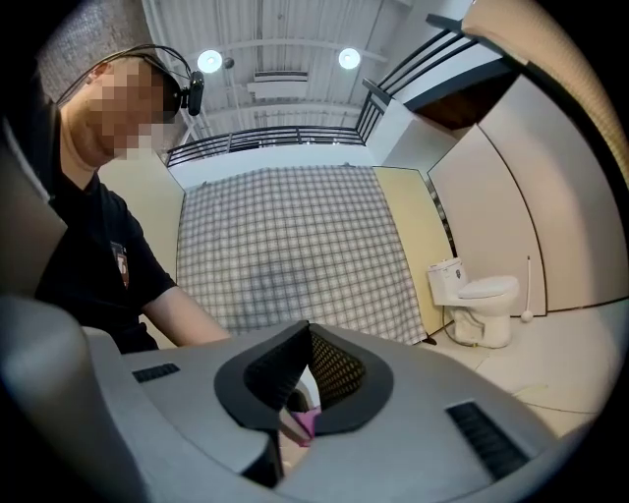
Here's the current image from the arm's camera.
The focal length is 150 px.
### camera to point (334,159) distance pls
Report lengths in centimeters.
231.1 centimeters from the camera.

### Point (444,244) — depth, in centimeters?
It's 128.0 centimeters away.

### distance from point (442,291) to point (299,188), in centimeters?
roughly 142.1 centimeters

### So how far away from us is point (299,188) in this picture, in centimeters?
118.5 centimeters from the camera.

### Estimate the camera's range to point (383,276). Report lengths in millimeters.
I'd say 1077 millimeters.

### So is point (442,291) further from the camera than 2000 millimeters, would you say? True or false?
False.

